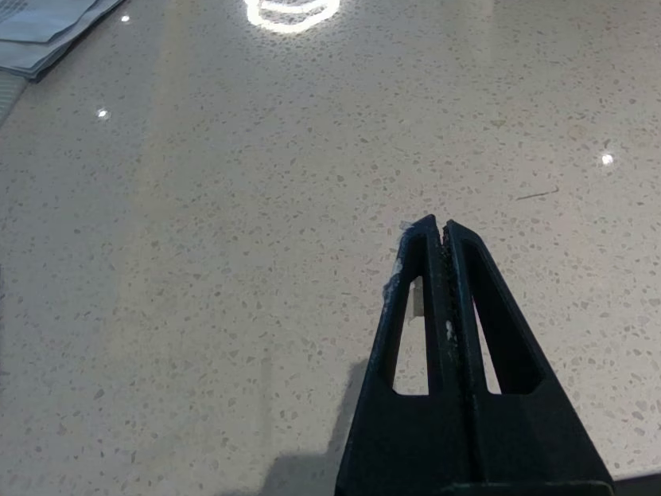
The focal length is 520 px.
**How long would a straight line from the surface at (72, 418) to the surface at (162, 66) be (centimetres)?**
The distance is about 25 centimeters.

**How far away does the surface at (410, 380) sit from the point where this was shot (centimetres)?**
Somewhere near 25 centimeters.

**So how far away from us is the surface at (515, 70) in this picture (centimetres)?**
Looks like 33 centimeters.

